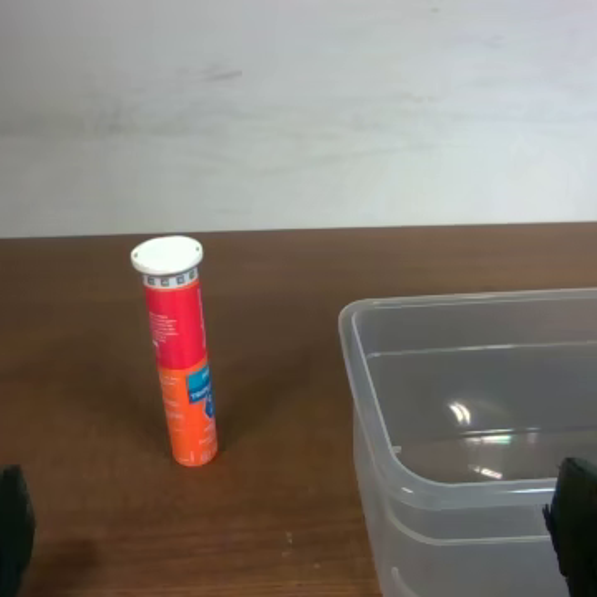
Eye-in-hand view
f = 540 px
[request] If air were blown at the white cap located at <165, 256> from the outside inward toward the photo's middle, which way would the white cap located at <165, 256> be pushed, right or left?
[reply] right
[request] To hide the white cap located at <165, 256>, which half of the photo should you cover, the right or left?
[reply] left
